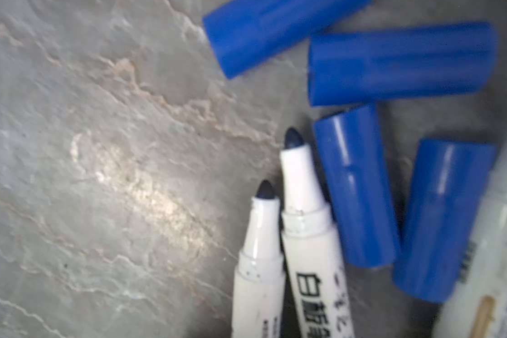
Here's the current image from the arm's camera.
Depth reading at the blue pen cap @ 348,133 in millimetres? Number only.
65

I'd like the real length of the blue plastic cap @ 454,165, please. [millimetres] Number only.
34

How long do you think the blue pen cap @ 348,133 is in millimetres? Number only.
34

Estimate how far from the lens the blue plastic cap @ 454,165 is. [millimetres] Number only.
64

